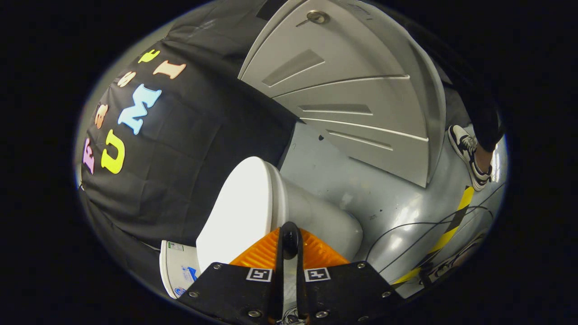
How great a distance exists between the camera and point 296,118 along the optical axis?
1128mm

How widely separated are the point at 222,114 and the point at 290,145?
1.815ft

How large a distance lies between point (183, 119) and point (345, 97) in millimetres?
970

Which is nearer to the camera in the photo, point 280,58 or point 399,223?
point 280,58

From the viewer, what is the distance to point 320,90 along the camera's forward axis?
0.652ft

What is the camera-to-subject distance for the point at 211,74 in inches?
28.60

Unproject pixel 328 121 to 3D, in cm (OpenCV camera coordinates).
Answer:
(8.6, -12.8, 32.7)

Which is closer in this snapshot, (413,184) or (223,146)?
(413,184)

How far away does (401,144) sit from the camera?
0.654ft

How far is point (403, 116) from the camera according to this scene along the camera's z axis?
0.434 feet

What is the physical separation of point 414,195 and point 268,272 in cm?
47.4

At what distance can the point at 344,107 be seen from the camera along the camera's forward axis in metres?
0.216

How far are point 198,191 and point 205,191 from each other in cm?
5.2

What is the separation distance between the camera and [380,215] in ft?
1.343

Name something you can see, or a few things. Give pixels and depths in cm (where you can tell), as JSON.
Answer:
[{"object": "toilet tank", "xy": [176, 271]}, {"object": "white toilet lid", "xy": [239, 212]}, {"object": "black cloth wall", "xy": [189, 149], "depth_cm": 76.4}]

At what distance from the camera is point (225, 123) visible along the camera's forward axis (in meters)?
0.864

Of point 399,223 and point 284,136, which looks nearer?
point 399,223

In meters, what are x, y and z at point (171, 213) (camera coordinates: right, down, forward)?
(-0.853, 0.366, 0.728)
